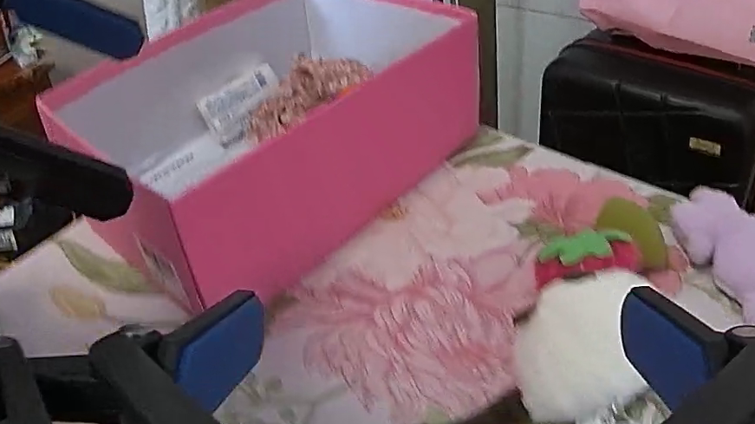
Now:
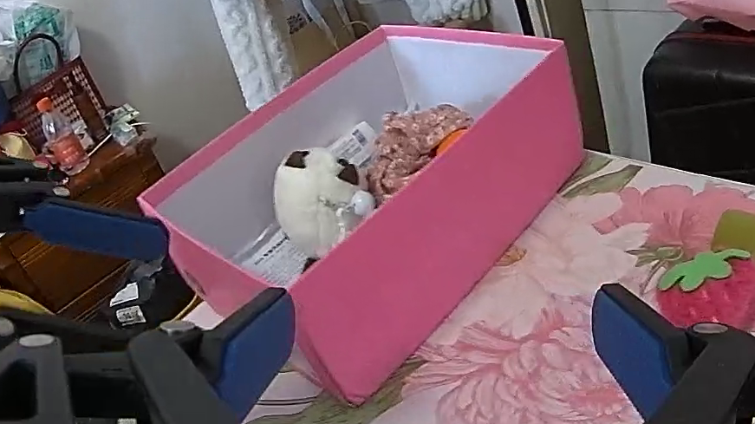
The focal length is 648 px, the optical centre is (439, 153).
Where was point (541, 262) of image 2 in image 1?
[422, 222]
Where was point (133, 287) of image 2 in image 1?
[8, 212]
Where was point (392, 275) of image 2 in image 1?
[276, 207]
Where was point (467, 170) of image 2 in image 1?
[364, 118]
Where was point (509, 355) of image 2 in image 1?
[380, 304]
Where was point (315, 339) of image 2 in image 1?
[192, 262]
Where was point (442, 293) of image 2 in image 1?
[322, 236]
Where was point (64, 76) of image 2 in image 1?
out of view
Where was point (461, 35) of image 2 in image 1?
out of view
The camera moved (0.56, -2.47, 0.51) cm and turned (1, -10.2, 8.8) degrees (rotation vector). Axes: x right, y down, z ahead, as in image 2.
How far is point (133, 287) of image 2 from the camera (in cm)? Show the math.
Match in image 1: (8, 212)
Lens distortion: too large to triangulate
Depth by eye ≈ 119.5 cm
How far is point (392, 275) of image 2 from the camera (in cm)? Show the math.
Match in image 1: (276, 207)
Lens distortion: small
With the camera's turn undone = (276, 207) rotated by (-1, 10.2, -8.8) degrees = (405, 232)
Parallax in y = 232 - 275 = -43 px
Pixels from centre = 232 - 153 = 79 px
Depth = (focal length * move down - pixels from centre * move ahead) / parallax = (648 * (-2.47) - 79 * 0.51) / (-43) = (-1600.56 - 40.29) / (-43) = -1640.85 / (-43) = 38.2 cm
